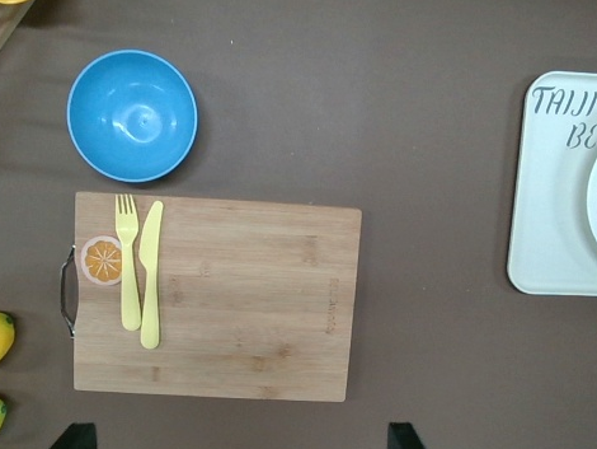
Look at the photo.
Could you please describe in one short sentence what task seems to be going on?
The robot seems to be arranging or picking up kitchen items on a table.

Between the cream tray at x=555, y=223 and the spot at pixel x=216, y=199, what's the distance?
Around 41.6 centimetres

Estimate the distance that separates the cutting board at x=233, y=305 and the spot at pixel x=339, y=52.
Around 32.0 centimetres

Estimate the distance from the camera to the cutting board at x=233, y=305.
Around 57.8 centimetres

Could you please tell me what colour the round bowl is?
Bright blue

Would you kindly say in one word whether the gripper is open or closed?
Open

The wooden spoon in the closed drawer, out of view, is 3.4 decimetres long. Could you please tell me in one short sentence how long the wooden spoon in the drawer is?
The wooden spoon in the drawer is 3.4 decimetres long.

